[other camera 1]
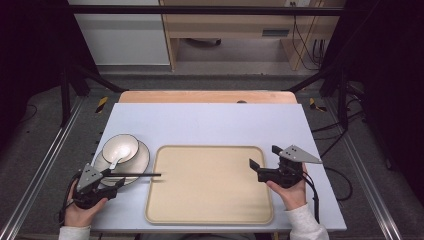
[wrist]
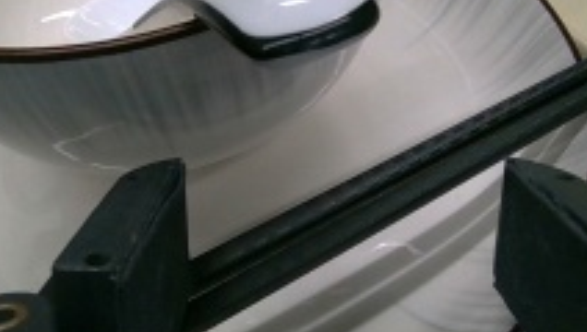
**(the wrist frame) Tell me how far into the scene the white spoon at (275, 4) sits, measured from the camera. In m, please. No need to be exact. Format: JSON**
{"estimate_m": 0.07}

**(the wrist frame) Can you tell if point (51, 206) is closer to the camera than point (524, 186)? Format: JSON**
{"estimate": false}

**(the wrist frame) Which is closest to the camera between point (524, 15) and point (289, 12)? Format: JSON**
{"estimate": "point (289, 12)"}

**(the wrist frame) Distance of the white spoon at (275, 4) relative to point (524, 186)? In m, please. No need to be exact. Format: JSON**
{"estimate_m": 0.04}

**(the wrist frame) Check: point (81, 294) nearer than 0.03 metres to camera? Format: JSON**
{"estimate": false}

